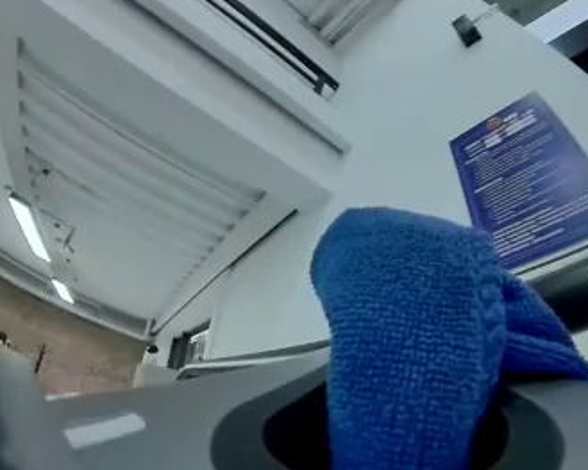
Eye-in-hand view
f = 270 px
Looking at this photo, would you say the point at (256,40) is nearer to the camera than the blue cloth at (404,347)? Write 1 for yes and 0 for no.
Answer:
0
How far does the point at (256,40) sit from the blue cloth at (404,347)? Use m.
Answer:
2.19 m.
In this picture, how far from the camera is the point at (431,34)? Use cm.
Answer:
108 cm.
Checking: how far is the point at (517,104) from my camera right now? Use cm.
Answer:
49 cm.
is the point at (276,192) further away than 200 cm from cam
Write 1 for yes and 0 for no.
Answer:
0
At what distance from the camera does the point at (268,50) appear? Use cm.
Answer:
174 cm.
